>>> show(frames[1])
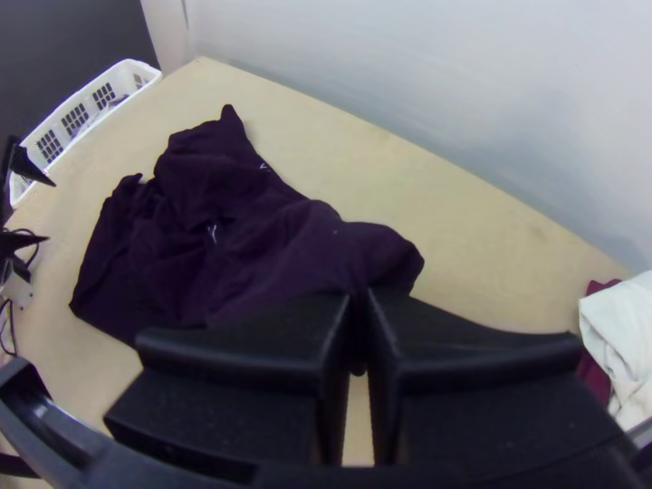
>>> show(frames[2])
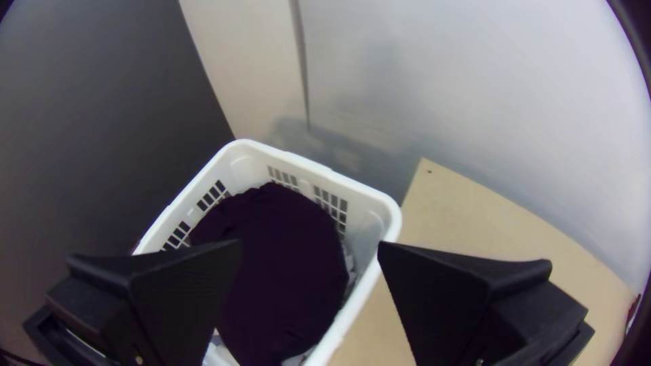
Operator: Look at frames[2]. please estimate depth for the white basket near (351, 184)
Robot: 40.0 centimeters.
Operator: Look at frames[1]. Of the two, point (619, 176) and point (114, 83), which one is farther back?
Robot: Point (114, 83).
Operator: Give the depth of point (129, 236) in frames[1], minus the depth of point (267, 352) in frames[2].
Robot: 7.8 centimeters.
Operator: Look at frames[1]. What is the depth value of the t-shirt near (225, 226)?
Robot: 39.2 centimeters.
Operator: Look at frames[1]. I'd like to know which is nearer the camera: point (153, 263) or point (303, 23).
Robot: Point (153, 263).
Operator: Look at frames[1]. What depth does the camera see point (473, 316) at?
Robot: 33.5 centimeters.
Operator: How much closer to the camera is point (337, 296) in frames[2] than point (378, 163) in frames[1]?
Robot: 10.4 centimeters.
